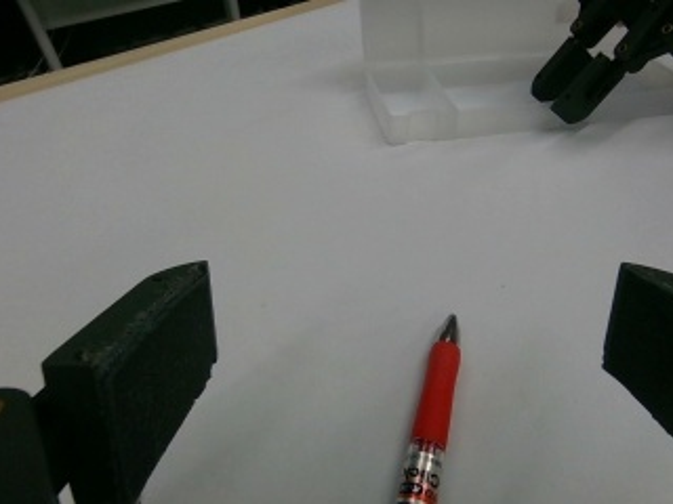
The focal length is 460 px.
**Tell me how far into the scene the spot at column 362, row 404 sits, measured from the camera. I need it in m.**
About 0.168m

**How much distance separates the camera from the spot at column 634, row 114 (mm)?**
About 295mm

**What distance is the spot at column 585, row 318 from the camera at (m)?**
About 0.187m

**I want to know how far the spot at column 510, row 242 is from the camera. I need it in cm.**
About 22.2cm

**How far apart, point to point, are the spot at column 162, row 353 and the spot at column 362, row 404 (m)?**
About 0.109m

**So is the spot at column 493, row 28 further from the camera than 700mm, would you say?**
No

